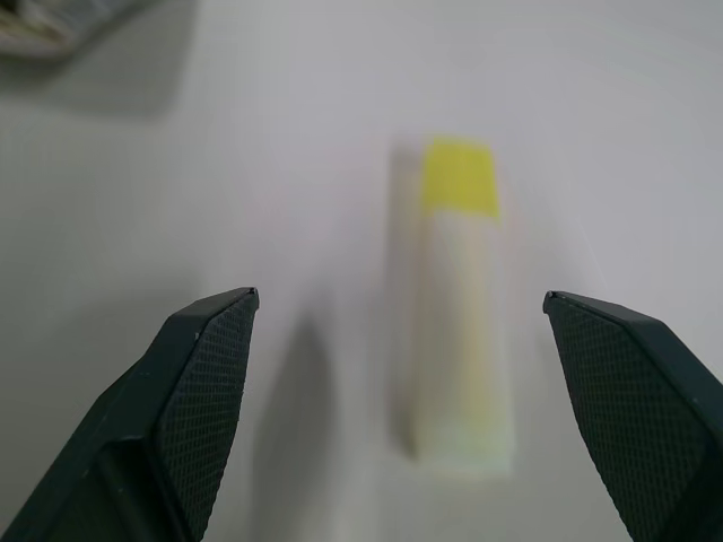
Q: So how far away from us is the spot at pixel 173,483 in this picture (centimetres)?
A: 6.0 cm
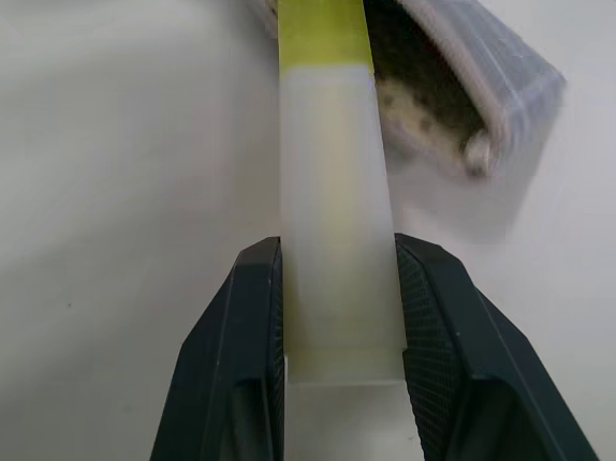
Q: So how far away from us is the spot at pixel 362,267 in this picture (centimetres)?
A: 8.4 cm
